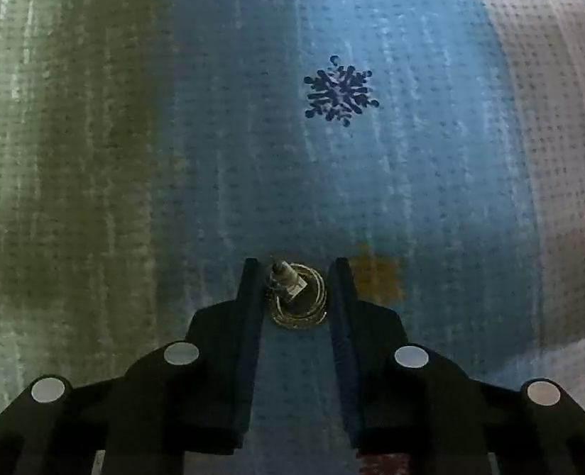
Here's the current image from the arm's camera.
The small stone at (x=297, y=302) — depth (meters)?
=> approximately 0.122 m
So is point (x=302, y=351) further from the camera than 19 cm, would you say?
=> nope
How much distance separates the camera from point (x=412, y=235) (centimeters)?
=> approximately 12.6 cm
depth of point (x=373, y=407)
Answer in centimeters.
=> approximately 7.0 cm
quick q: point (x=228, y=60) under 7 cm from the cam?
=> nope
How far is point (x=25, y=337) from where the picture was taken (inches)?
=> approximately 4.5 in
